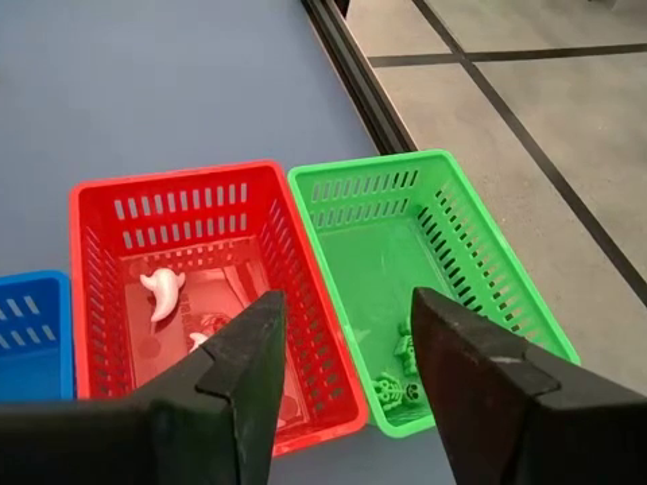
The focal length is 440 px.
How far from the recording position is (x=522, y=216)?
5.046 ft

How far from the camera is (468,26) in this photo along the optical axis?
2217mm

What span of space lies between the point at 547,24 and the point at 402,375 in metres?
2.71

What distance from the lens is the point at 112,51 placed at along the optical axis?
37.1cm

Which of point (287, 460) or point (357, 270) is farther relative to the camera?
point (357, 270)

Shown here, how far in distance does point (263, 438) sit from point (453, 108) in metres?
1.90

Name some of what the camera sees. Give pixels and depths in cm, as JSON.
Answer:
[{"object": "green basket", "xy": [427, 256], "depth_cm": 30.8}, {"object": "red basket", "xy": [198, 291], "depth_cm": 26.1}, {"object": "white trinket", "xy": [162, 291], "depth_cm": 24.4}]

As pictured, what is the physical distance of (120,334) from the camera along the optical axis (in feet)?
0.74

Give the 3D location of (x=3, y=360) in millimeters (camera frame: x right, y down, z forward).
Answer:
(-166, 61, 219)

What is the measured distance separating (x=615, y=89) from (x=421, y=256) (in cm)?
236.7

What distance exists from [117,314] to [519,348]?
0.697ft

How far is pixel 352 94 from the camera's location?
391mm

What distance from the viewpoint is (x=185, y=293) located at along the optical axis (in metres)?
0.26

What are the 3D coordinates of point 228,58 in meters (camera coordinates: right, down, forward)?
(-0.087, -0.167, 0.395)

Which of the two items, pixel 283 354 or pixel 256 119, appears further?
pixel 256 119

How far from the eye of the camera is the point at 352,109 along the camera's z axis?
0.38 metres

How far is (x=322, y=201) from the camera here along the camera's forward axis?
28.0 cm

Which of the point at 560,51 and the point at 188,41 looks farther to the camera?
the point at 560,51
